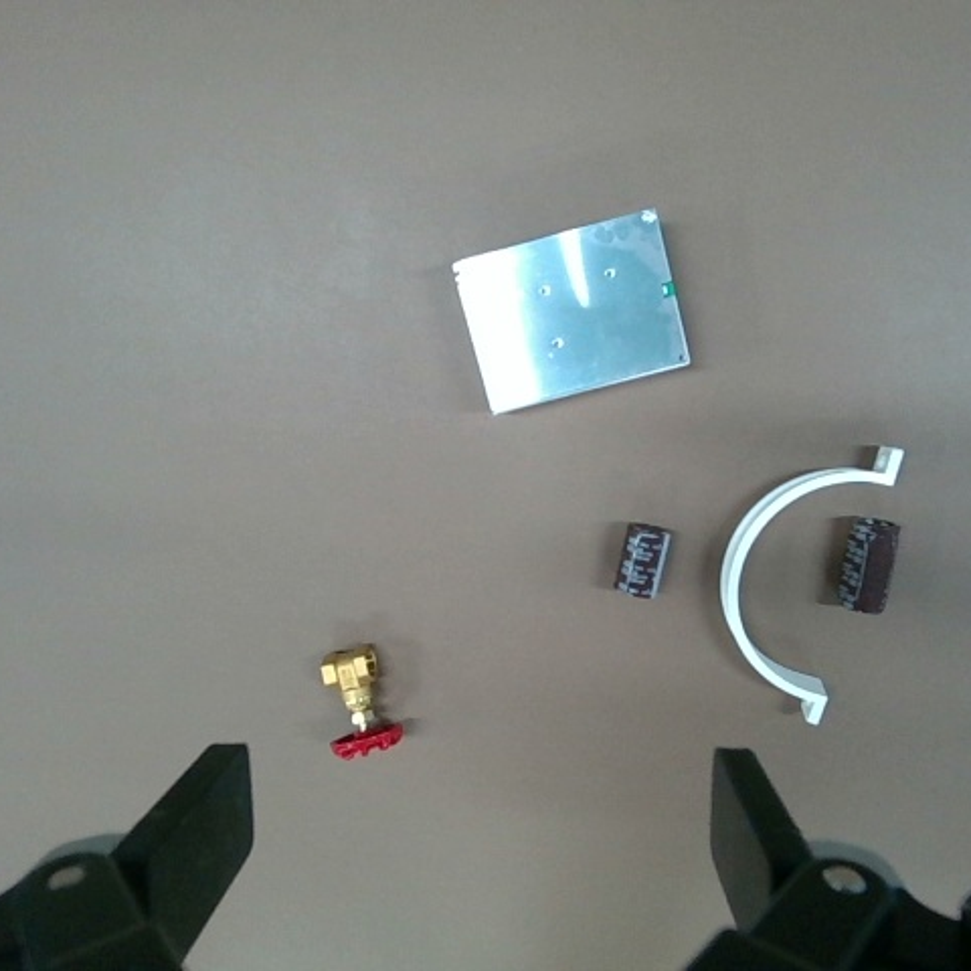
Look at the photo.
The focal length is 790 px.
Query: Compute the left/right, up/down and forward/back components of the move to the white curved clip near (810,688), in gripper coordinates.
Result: 205 mm right, 106 mm down, 373 mm forward
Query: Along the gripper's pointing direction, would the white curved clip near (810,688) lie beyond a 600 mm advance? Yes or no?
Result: no
